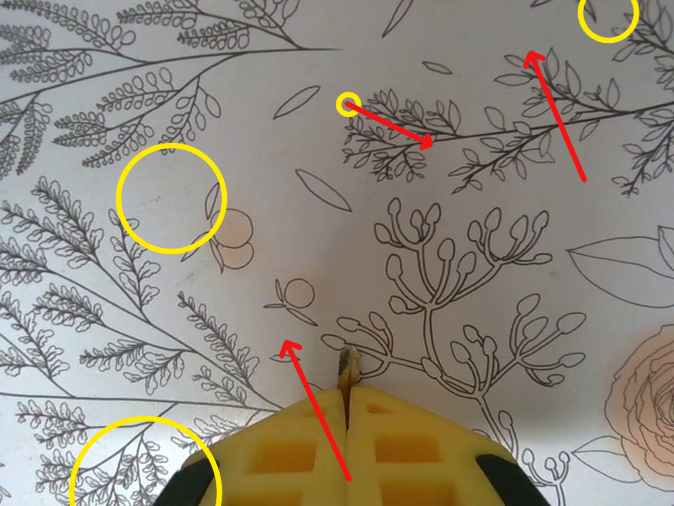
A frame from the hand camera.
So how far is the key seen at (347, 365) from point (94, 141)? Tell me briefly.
Estimated: 0.074 m.
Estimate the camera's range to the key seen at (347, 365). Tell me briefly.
Somewhere near 0.093 m.
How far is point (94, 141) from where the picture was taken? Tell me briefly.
Somewhere near 0.089 m.
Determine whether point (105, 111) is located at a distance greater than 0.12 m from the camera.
no
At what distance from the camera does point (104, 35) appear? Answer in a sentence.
I'd say 0.084 m.
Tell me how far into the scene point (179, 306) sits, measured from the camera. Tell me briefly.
0.094 m.
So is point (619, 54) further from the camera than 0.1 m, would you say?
no
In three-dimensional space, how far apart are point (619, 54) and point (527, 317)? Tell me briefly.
Estimated: 0.053 m.
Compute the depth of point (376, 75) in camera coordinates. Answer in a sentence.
Its depth is about 0.081 m.
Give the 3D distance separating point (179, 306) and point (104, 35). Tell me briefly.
approx 0.060 m
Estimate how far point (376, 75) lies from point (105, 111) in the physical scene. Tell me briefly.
Close to 0.058 m.
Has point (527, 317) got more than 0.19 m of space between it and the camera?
no
